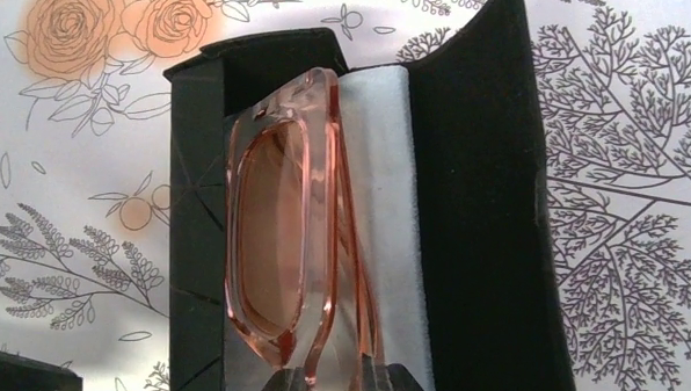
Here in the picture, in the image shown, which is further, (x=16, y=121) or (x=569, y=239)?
(x=16, y=121)

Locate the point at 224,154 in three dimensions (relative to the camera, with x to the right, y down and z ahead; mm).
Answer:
(-30, -10, 125)

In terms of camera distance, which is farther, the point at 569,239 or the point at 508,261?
the point at 569,239

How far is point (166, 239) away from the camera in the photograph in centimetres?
15.5

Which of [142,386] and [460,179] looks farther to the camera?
[142,386]

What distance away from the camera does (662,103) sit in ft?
0.453

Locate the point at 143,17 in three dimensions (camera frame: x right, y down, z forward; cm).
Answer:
(-7.1, -6.2, 17.5)

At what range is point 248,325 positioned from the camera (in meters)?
0.113

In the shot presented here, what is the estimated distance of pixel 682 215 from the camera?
131 mm

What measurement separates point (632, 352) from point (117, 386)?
0.479 ft

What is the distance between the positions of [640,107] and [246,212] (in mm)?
111

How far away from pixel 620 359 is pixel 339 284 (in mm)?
75

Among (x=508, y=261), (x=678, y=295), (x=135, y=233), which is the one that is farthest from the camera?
(x=135, y=233)

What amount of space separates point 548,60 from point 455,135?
4.7 centimetres

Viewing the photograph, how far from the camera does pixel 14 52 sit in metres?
0.182

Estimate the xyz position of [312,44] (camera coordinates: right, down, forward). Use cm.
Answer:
(-0.9, -3.9, 12.9)

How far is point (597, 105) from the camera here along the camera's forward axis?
0.463 feet

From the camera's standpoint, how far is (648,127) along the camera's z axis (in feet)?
0.451

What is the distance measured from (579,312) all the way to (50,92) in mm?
185

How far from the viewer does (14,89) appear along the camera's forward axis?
179mm

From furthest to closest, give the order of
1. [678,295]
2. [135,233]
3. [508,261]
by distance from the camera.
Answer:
[135,233]
[678,295]
[508,261]

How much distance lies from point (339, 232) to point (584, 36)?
92mm

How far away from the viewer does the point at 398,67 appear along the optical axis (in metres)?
0.139
